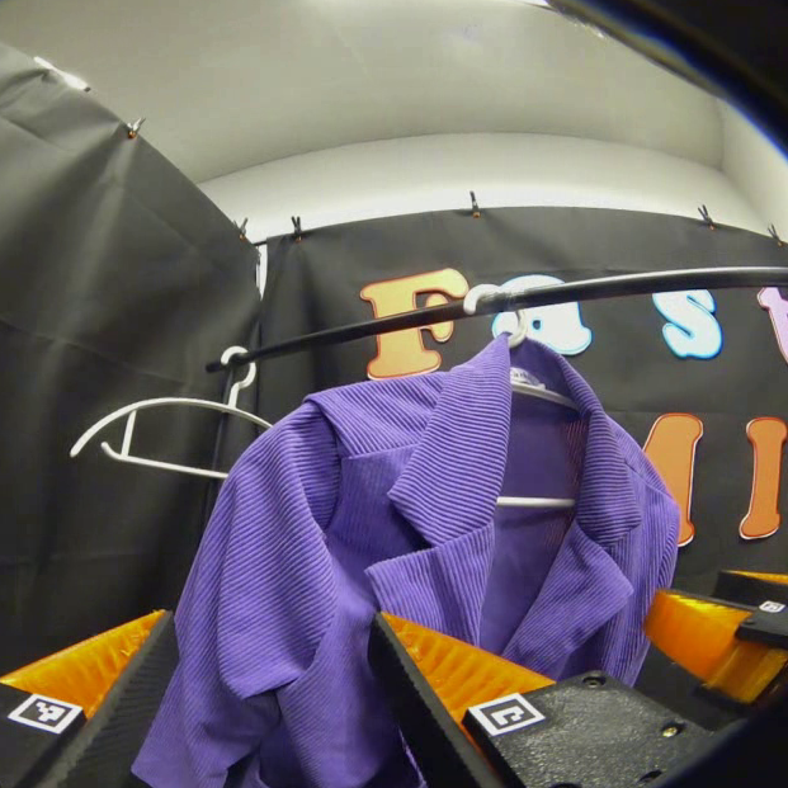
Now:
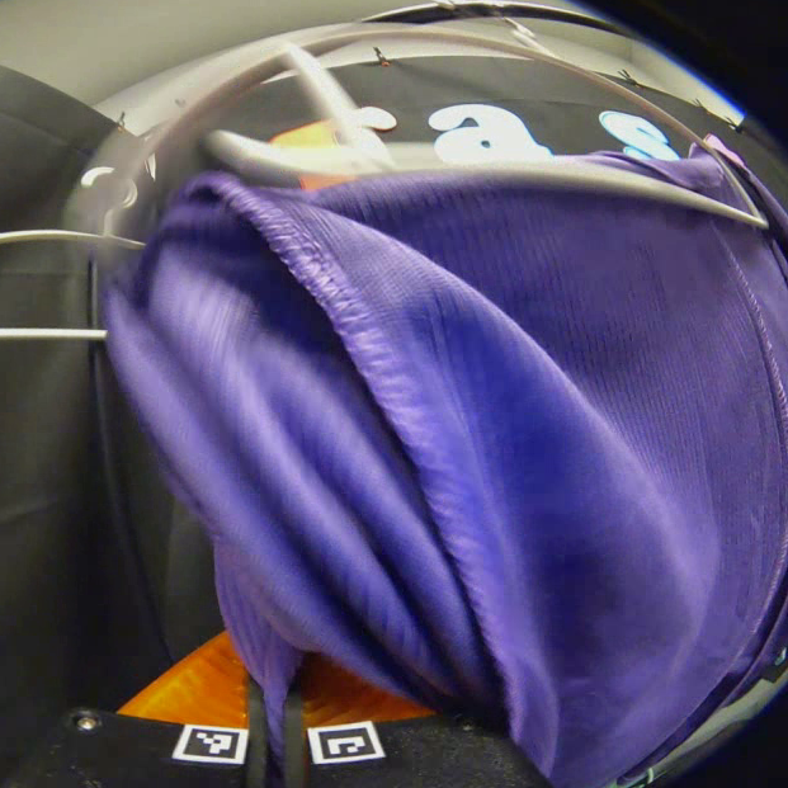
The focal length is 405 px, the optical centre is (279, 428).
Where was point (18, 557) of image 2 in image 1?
[100, 582]
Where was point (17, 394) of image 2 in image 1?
[132, 470]
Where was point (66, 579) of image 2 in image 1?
[125, 605]
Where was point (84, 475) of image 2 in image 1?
[161, 537]
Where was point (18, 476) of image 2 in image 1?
[118, 528]
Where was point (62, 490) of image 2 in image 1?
[143, 544]
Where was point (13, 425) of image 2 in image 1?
[124, 492]
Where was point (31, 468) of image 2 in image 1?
[127, 525]
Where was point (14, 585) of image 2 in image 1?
[90, 600]
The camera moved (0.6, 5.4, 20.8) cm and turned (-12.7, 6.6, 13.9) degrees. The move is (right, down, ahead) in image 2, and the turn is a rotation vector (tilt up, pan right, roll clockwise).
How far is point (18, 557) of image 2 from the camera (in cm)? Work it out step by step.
Match in image 1: (100, 582)
Lens distortion: too large to triangulate
Depth ≈ 36.8 cm
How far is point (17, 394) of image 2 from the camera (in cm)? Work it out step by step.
Match in image 1: (132, 470)
Lens distortion: too large to triangulate
Depth ≈ 41.7 cm
